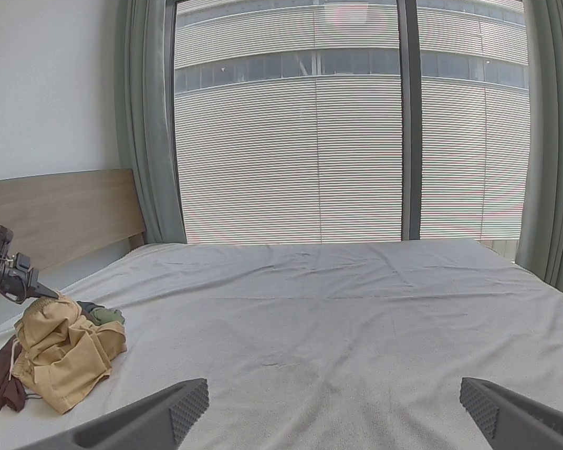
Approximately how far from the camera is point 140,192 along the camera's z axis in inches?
63.35

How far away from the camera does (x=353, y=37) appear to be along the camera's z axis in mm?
1382

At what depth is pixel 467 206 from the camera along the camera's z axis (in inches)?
51.58

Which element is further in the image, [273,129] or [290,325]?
[273,129]

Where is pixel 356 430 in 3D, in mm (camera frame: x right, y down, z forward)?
(103, 311, 334)

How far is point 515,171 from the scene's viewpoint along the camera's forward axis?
1.198 m

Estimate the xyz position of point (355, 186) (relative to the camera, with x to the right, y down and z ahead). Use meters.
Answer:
(0.423, -0.229, 1.528)

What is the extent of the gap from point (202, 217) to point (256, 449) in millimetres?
1504

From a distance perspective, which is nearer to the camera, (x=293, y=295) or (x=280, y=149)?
(x=293, y=295)

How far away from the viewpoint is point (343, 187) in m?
1.542

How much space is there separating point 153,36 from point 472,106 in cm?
187.1

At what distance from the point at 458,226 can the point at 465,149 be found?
1.431 ft

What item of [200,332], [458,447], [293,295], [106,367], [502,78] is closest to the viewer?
[458,447]

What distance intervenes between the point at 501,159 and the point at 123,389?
187.9 cm

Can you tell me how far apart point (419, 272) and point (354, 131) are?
91.6cm

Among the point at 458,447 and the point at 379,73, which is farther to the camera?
the point at 379,73

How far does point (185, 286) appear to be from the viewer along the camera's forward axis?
0.978m

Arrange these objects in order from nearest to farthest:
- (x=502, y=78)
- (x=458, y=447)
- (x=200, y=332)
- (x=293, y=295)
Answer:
1. (x=458, y=447)
2. (x=200, y=332)
3. (x=293, y=295)
4. (x=502, y=78)

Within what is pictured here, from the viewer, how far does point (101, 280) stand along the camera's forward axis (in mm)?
1099

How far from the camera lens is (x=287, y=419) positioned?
0.384 metres

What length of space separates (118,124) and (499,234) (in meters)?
2.408

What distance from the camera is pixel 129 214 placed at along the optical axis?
1.556 metres

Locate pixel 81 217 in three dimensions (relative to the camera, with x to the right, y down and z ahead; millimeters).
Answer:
(-993, -48, 1223)
